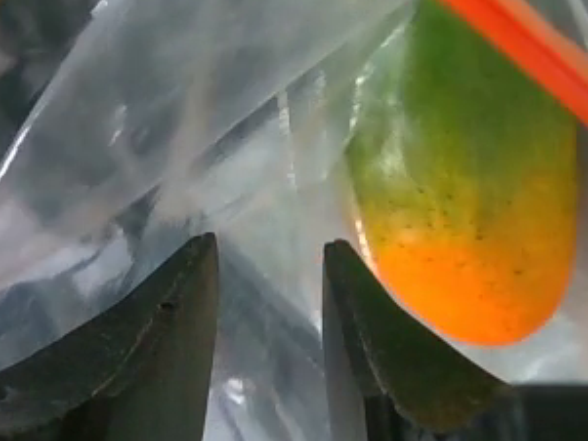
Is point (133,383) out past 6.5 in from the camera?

no

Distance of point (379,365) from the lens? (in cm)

I'd estimate 8.5 cm.

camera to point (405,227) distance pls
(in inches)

Depth: 7.5 in.

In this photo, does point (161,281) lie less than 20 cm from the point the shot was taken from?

yes

